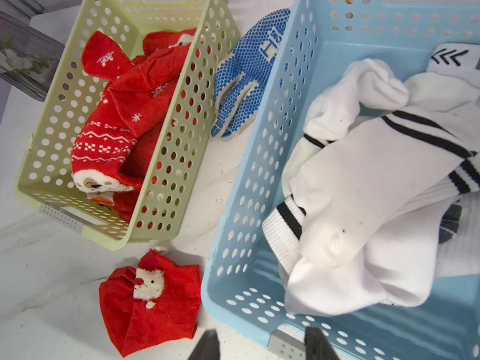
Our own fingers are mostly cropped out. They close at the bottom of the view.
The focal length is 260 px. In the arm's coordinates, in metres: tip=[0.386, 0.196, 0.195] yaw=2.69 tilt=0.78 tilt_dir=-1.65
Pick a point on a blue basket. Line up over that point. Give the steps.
Blue basket: at (465, 353)
Spot straight below the gripper: (311, 302)
Gap right in the image: about 0.112 m
Gap up in the image: about -0.036 m
Image right, in the arm's axes = (cos(yaw), sin(yaw)) = (cos(2.69), sin(2.69)) = (-0.900, 0.436)
Image up, in the arm's axes = (-sin(yaw), cos(yaw)) = (-0.436, -0.900)
Move = gap right * image right + gap up * image up = 0.112 * (-0.900, 0.436) + (-0.036) * (-0.436, -0.900) = (-0.085, 0.081) m
Target = tip + move = (0.386, 0.196) + (-0.085, 0.081) = (0.301, 0.277) m
Length of the move = sqrt((-0.085)^2 + 0.081^2) = 0.117 m
Lined up to begin with (within 0.02 m)? 0.117 >= 0.02, so no
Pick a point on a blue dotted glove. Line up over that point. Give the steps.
Blue dotted glove: at (244, 68)
Spot straight below the gripper: (311, 302)
Gap right in the image: about -0.078 m
Gap up in the image: about 0.247 m
Image right, in the arm's axes = (cos(yaw), sin(yaw)) = (cos(2.69), sin(2.69)) = (-0.900, 0.436)
Image up, in the arm's axes = (-sin(yaw), cos(yaw)) = (-0.436, -0.900)
Move = gap right * image right + gap up * image up = -0.078 * (-0.900, 0.436) + 0.247 * (-0.436, -0.900) = (-0.037, -0.256) m
Target = tip + move = (0.386, 0.196) + (-0.037, -0.256) = (0.349, -0.060) m
Length of the move = sqrt((-0.037)^2 + (-0.256)^2) = 0.259 m
Lined up to begin with (within 0.02 m)? 0.259 >= 0.02, so no
